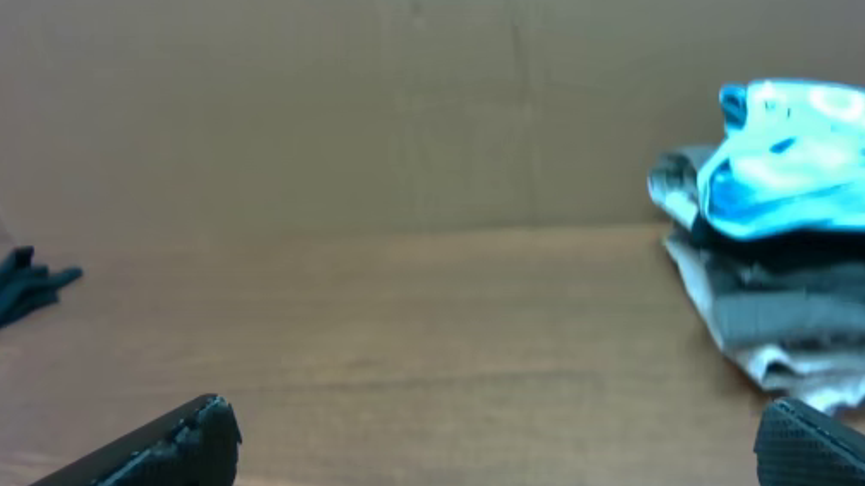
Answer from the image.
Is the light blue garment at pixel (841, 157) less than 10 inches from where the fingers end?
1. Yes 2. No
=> 2. No
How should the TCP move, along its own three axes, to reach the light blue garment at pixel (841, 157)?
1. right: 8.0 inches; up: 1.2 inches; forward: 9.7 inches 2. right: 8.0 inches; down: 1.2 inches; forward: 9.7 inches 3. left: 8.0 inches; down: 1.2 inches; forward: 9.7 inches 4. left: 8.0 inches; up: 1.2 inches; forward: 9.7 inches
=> 2. right: 8.0 inches; down: 1.2 inches; forward: 9.7 inches
